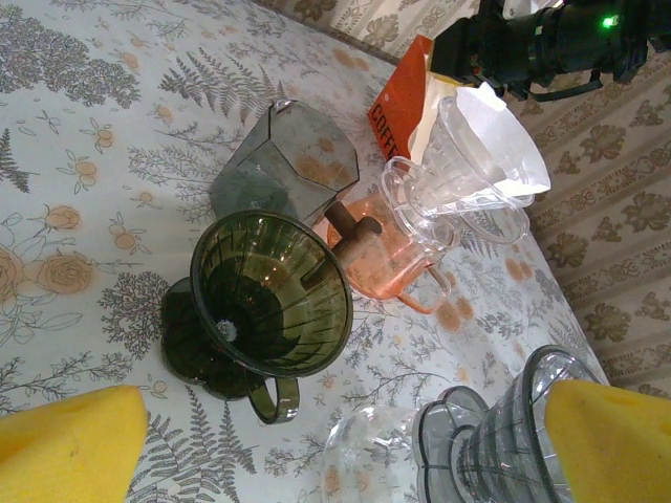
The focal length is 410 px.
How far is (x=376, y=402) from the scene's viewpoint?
0.347 m

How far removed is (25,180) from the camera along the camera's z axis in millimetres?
259

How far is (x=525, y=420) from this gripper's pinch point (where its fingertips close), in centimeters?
11.9

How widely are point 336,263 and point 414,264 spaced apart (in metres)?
0.115

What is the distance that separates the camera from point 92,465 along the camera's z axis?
0.075m

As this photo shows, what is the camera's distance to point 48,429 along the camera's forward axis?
0.070m

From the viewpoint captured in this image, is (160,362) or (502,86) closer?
(160,362)

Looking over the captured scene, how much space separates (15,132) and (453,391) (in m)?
0.334

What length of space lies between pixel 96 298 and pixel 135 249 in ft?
0.141

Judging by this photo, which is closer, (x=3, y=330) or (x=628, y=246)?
(x=3, y=330)

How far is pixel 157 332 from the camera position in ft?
0.871

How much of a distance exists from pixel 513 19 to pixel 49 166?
0.410 m

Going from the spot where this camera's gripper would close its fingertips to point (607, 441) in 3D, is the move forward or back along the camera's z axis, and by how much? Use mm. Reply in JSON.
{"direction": "back", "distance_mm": 20}

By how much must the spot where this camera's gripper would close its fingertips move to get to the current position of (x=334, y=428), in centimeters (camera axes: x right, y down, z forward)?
(-0.5, 10.0, 21.8)

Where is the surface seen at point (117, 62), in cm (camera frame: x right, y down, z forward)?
(-19.1, -16.4, 34.8)

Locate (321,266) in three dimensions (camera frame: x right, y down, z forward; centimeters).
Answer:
(-1.2, 1.0, 27.8)

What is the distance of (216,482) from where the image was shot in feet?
0.804

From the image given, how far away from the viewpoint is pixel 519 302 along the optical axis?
0.585 m

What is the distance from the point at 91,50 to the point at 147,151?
0.338ft

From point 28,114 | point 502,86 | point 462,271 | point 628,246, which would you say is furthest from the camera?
point 628,246

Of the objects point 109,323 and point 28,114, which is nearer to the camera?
point 109,323

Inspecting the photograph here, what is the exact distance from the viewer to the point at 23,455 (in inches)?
2.46

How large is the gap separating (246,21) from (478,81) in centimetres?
29.1

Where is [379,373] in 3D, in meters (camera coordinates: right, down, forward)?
(0.036, 0.108, 0.363)

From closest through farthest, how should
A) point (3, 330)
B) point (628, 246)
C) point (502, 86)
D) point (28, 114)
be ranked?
point (3, 330)
point (28, 114)
point (502, 86)
point (628, 246)

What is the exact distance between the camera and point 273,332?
0.282m

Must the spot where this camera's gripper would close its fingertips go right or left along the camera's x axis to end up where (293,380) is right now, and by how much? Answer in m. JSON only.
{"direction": "left", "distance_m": 0.027}
